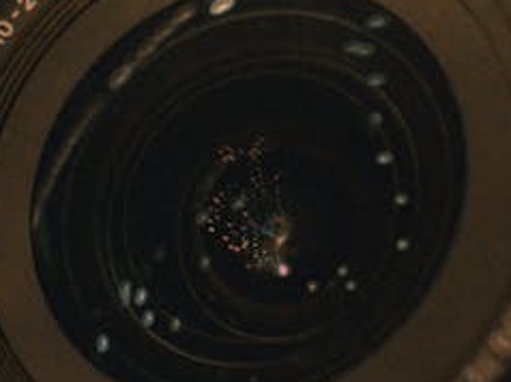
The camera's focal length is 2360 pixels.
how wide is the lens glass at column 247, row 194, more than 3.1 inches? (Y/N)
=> N
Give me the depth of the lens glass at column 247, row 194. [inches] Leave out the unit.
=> 9.4
